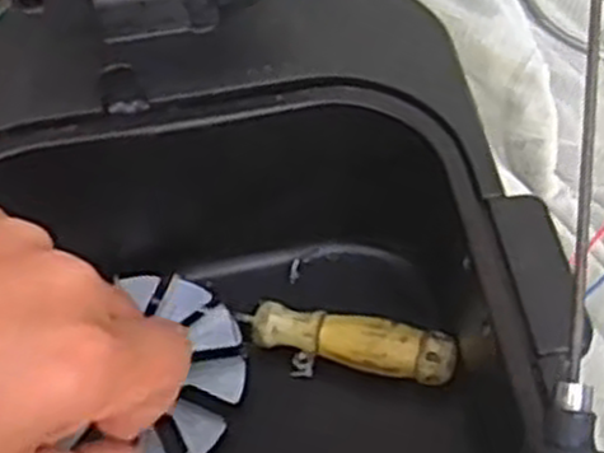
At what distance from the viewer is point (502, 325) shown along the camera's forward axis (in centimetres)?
39.1

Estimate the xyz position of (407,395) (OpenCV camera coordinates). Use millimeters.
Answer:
(53, 83, 491)

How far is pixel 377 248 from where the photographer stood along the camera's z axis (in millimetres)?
549

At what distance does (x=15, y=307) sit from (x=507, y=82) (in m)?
0.370

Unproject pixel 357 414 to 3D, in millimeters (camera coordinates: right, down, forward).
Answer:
(29, 94, 500)

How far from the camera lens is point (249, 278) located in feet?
1.804

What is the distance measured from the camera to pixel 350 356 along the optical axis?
496mm

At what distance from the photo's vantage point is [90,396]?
31.6cm

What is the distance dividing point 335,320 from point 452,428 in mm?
80

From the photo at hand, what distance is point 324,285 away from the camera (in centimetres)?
54.6

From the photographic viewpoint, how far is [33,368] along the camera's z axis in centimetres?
30.7

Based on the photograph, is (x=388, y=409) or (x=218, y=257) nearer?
(x=388, y=409)

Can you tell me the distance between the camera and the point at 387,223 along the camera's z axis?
1.790 ft

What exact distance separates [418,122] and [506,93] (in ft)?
0.535

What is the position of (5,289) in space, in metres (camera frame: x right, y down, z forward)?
(-0.086, 0.018, 0.311)

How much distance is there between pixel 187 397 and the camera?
1.651 ft

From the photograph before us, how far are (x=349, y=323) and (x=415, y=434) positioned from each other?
0.063 m

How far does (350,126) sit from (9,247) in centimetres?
25.9

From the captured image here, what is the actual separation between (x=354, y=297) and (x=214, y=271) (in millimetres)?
77
